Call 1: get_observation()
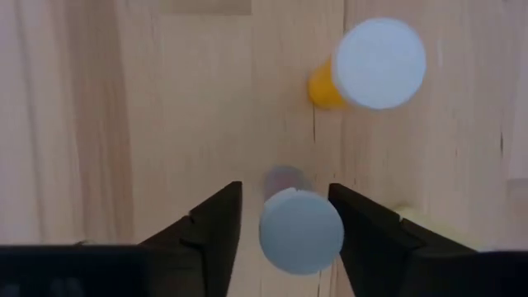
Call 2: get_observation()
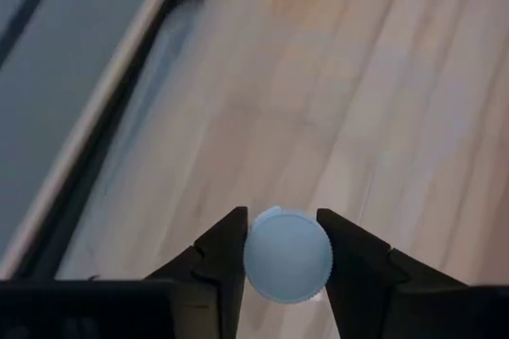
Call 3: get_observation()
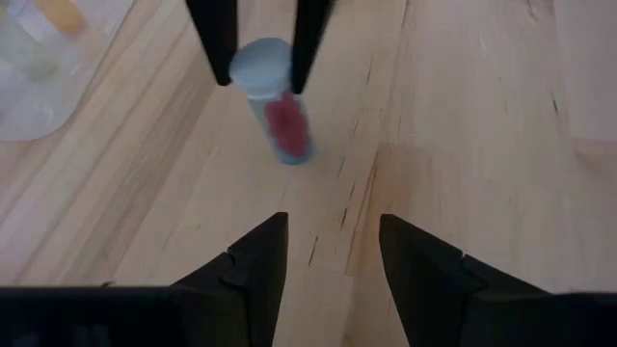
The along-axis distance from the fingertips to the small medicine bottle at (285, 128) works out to 4.5cm.
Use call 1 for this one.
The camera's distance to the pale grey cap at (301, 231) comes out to 7.9cm.
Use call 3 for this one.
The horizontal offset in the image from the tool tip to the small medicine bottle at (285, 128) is 2.2cm left.
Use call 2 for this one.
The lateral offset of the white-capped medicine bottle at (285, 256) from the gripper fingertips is 0.3cm left.
